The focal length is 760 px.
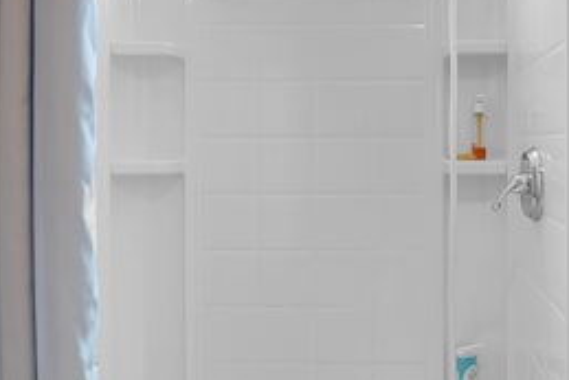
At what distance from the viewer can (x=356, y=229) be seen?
2.19 m

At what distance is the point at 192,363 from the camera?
228 cm

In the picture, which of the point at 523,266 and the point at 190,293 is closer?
the point at 523,266

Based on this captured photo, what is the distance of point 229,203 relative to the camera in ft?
7.36

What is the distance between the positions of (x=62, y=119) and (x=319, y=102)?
1.19 meters

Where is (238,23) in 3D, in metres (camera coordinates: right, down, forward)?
(-0.13, -0.48, 2.21)

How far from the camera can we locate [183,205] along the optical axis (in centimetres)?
228

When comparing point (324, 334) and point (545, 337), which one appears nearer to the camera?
point (545, 337)

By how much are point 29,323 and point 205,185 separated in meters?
1.18

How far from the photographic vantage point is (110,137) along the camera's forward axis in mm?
2229

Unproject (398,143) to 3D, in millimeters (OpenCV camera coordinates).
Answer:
(330, -132, 2151)

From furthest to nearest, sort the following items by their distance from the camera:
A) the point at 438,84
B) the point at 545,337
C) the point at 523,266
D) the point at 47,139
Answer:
the point at 438,84, the point at 523,266, the point at 545,337, the point at 47,139

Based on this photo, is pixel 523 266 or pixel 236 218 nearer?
pixel 523 266

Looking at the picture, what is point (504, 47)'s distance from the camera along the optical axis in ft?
6.55

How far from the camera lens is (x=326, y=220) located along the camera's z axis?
2201mm

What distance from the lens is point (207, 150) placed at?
7.35 feet

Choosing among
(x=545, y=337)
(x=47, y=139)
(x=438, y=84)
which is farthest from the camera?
(x=438, y=84)

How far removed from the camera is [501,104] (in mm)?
2120

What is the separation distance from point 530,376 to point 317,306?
2.42 ft

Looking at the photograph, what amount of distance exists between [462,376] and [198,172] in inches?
37.0

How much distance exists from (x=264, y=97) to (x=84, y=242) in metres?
1.18

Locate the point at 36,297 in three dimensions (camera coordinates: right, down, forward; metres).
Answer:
(-0.32, 0.14, 1.09)

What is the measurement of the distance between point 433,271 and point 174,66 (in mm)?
957
